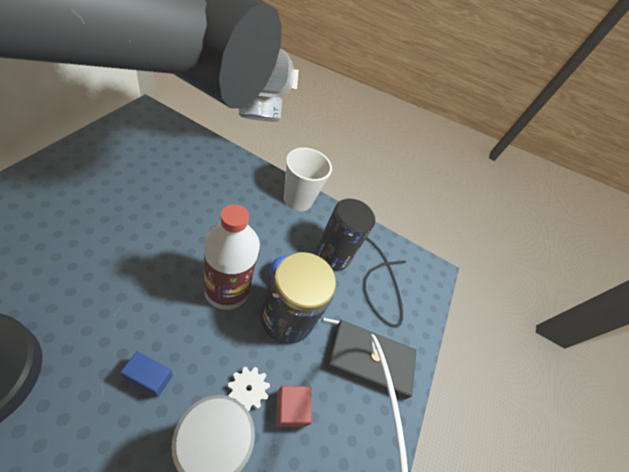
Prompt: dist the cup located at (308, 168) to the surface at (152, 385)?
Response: Best guess: 42.5 centimetres.

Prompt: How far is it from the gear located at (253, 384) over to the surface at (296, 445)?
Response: It's about 9.0 centimetres.

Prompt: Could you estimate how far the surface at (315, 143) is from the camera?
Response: 203.9 centimetres, roughly.

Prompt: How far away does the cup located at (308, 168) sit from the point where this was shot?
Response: 63.8 centimetres from the camera.

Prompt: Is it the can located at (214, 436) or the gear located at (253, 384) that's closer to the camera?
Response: Should be the can.

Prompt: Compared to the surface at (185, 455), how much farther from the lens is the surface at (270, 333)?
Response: Estimated 17.8 centimetres.

